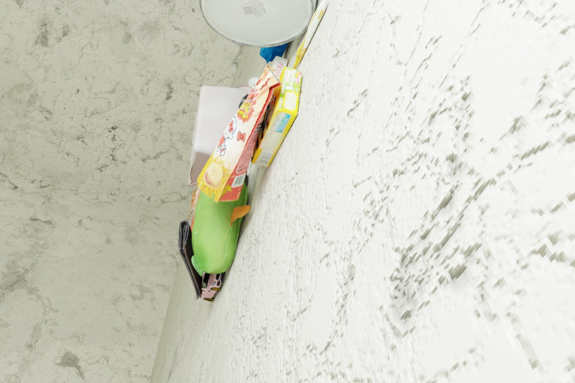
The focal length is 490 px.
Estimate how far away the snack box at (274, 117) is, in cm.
74.6
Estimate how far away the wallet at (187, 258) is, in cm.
92.6
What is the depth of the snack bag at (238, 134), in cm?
74.5
